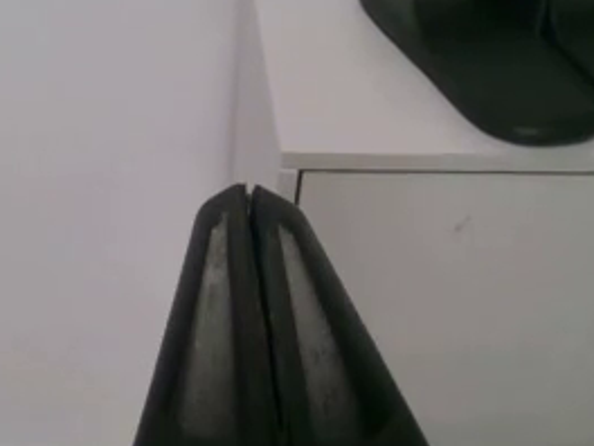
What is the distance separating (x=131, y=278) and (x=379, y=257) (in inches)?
15.79

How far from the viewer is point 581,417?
18.79 inches

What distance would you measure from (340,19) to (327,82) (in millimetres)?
82

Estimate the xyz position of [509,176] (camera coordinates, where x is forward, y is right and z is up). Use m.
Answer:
(0.341, 0.092, 0.020)

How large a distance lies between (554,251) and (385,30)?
145 mm

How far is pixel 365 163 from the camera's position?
322mm

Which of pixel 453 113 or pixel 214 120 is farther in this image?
pixel 214 120

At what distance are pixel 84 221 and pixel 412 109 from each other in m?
0.394

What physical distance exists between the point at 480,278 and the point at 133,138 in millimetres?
338

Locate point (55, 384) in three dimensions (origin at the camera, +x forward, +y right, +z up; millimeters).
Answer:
(791, -273, -181)

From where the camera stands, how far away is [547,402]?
462mm

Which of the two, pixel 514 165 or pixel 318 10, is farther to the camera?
pixel 318 10

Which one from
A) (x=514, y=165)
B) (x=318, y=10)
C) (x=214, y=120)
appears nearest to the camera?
(x=514, y=165)

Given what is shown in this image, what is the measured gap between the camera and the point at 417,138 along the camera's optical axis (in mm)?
333

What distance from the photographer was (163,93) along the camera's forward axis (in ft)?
1.927

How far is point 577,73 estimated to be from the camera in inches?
14.76

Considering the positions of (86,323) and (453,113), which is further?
(86,323)

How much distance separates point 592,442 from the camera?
49.9 centimetres

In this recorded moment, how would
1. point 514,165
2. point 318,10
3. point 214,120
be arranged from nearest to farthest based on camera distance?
point 514,165 < point 318,10 < point 214,120

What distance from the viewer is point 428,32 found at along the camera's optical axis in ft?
1.279

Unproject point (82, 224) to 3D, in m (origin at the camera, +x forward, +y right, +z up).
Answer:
(0.657, -0.199, -0.001)

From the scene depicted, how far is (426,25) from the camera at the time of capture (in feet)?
1.291

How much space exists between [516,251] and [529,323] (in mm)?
57
